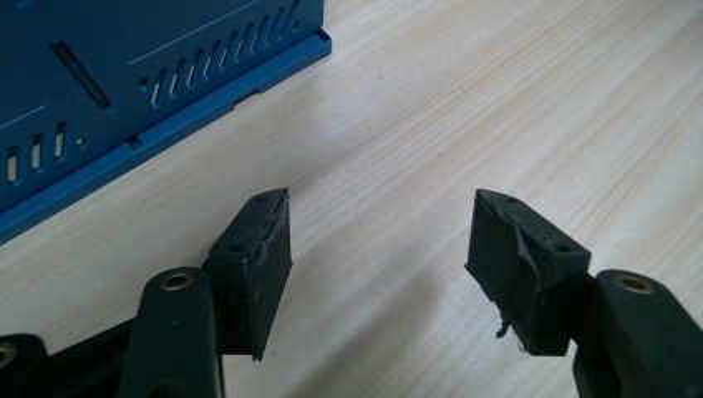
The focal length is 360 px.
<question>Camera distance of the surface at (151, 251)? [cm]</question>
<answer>11 cm.</answer>
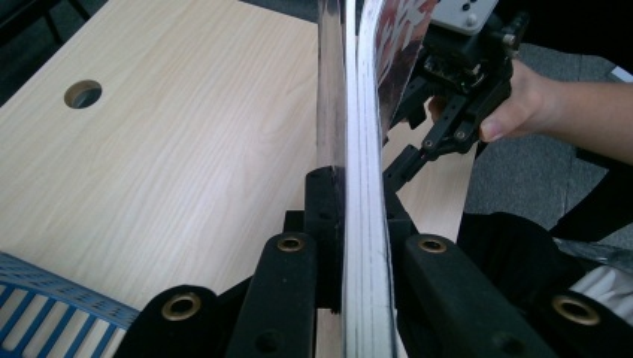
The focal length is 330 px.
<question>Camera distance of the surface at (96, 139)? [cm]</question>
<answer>41 cm.</answer>
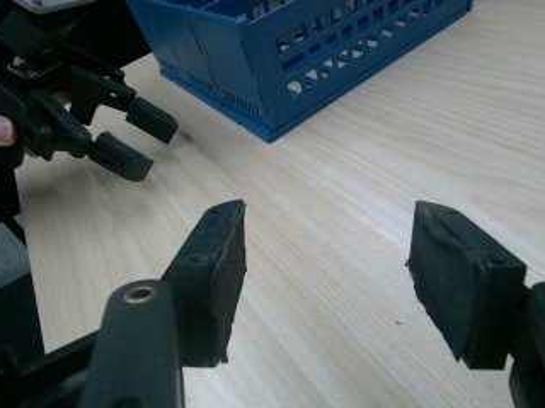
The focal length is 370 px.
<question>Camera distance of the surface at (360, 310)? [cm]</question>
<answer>18 cm.</answer>
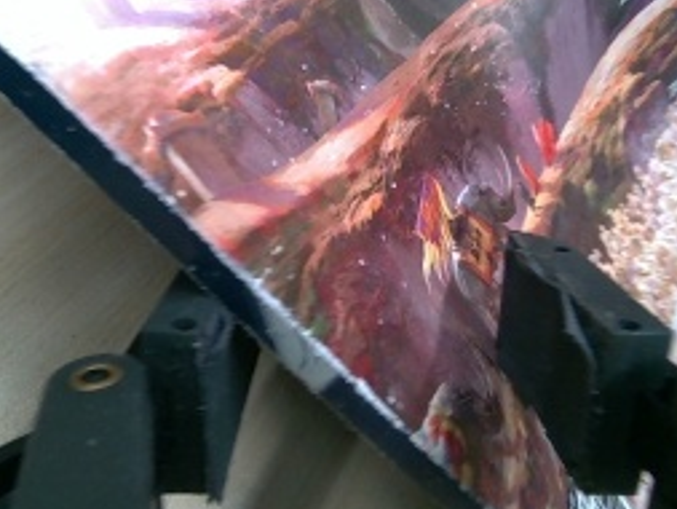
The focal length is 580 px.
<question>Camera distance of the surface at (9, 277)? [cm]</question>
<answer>12 cm.</answer>
